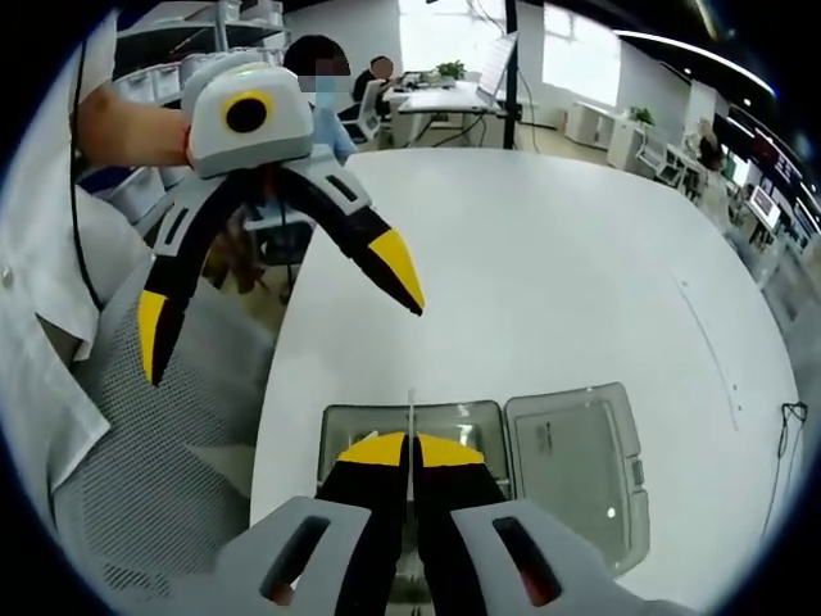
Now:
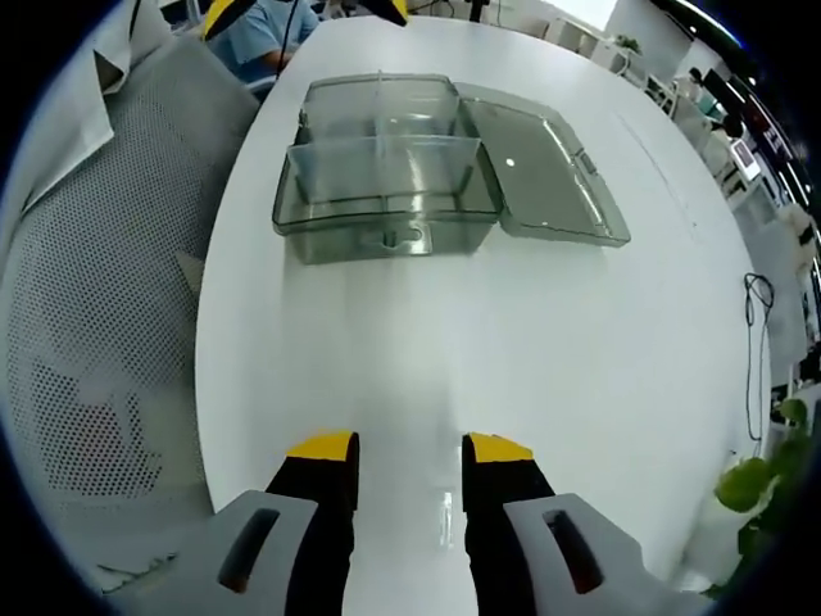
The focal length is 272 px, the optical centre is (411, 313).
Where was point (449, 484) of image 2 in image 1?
out of view
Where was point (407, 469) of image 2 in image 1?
out of view
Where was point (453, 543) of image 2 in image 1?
out of view
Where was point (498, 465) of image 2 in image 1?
on the gripper
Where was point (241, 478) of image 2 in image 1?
out of view
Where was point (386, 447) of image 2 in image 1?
out of view
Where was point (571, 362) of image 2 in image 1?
out of view
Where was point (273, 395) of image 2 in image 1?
out of view
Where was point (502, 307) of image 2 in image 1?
out of view
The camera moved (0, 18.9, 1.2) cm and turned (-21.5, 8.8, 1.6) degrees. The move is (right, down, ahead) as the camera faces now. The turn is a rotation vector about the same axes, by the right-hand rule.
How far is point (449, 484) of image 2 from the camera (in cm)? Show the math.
In image 1: out of view, so can't triangulate
Estimated depth ≈ 12.9 cm
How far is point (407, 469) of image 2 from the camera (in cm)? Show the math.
In image 1: out of view, so can't triangulate
Estimated depth ≈ 13.0 cm
